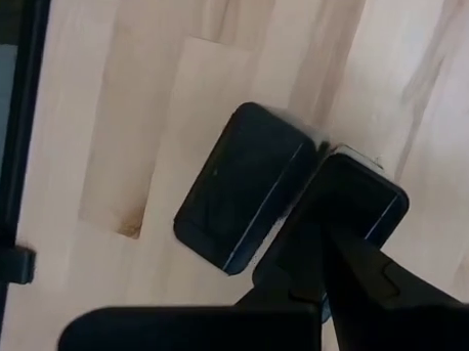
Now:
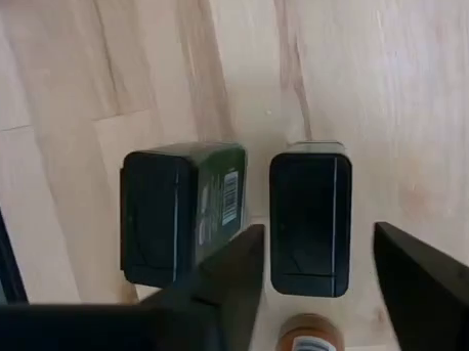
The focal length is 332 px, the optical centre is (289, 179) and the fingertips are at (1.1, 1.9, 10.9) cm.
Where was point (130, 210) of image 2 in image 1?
[218, 162]
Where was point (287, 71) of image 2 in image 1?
[415, 87]
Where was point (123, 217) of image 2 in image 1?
[207, 167]
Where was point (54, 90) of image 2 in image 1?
out of view
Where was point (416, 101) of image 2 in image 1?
out of view
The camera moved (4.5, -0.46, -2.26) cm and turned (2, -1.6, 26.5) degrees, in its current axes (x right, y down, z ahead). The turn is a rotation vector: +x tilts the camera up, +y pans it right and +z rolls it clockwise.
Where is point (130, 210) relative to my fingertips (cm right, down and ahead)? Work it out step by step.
Match in image 1: (218, 162)
Lens distortion: small
With the camera's turn undone = (218, 162) rotated by (-2, 1.6, -26.5) degrees = (230, 204)
Shift in x = 230 − 130 = 100 px
Pixels from centre = 230 − 289 = -59 px
Depth = (focal length × move right − pixels from centre × move ahead) / shift = (332 × 4.5 − (-59) × (-2.26)) / 100 = (1494 − 133.34) / 100 = 1360.66 / 100 = 13.6 cm
Right of the camera = (x − centre x) × depth / focal length = (130 − 289) × 13.6 / 332 = -6.5 cm
Down from the camera = (y − centre y) × depth / focal length = (210 − 179) × 13.6 / 332 = 1.3 cm
Offset = (right, down, depth) − fingertips = (-6.5, 1.3, 13.6) − (1.1, 1.9, 10.9) = (-7.6, -0.6, 2.7) cm
Would closing now pinch that exact spot? no
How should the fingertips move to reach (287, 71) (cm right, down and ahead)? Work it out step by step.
Match in image 1: (415, 87)
Lens distortion: small
With the camera's turn undone = (415, 87) rotated by (-2, 1.6, -26.5) degrees = (372, 50)
Shift in x = 372 − 287 = 85 px
Pixels from centre = 372 − 289 = 83 px
Depth = (focal length × move right − pixels from centre × move ahead) / shift = (332 × 4.5 − 83 × (-2.26)) / 85 = (1494 − (-187.58)) / 85 = 1681.58 / 85 = 19.8 cm
Right of the camera = (x − centre x) × depth / focal length = (287 − 289) × 19.8 / 332 = -0.1 cm
Down from the camera = (y − centre y) × depth / focal length = (71 − 179) × 19.8 / 332 = -6.4 cm
Offset = (right, down, depth) − fingertips = (-0.1, -6.4, 19.8) − (1.1, 1.9, 10.9) = (-1.2, -8.3, 8.9) cm
Would closing now pinch that exact spot? no
